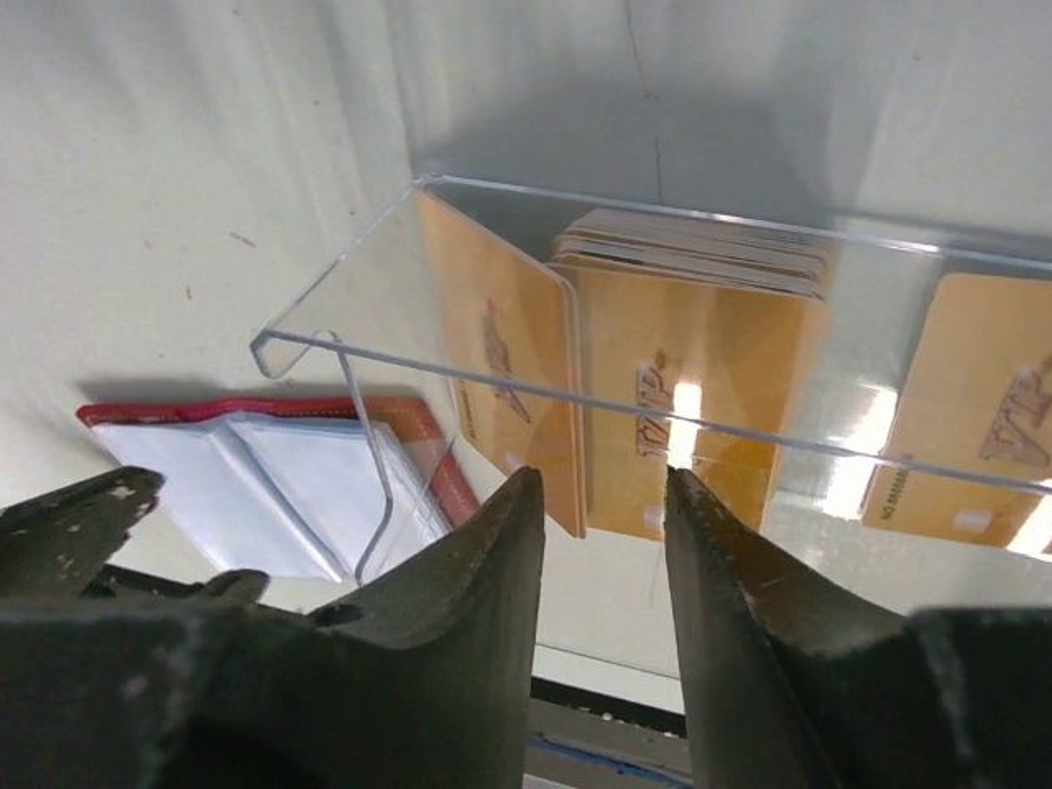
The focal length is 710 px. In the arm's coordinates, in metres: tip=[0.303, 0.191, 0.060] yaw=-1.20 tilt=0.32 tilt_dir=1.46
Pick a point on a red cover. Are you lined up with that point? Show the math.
Red cover: at (403, 411)
Going straight down, the gripper lands at: (627, 419)
Offset right in the picture ≈ -0.081 m
Offset up in the picture ≈ -0.042 m
Picture right, in the arm's axes = (cos(yaw), sin(yaw)) = (cos(-1.20), sin(-1.20)) = (0.362, -0.932)
Picture up, in the arm's axes = (-sin(yaw), cos(yaw)) = (0.932, 0.362)
Move = offset right × picture right + offset up × picture up = -0.081 × (0.362, -0.932) + (-0.042) × (0.932, 0.362) = (-0.068, 0.060) m
Target = tip + move = (0.303, 0.191) + (-0.068, 0.060) = (0.235, 0.251) m
Distance to move = √((-0.068)² + 0.060²) = 0.091 m
Lined up (within 0.02 m)? 0.091 ≥ 0.02, so no
